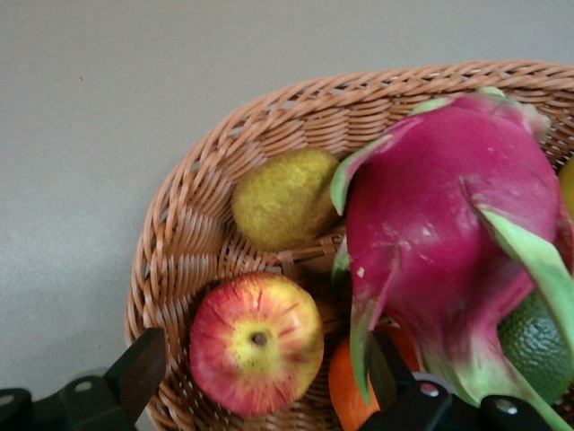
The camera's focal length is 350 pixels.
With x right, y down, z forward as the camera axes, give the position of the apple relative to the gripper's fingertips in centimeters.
-0.6, 0.0, 0.5

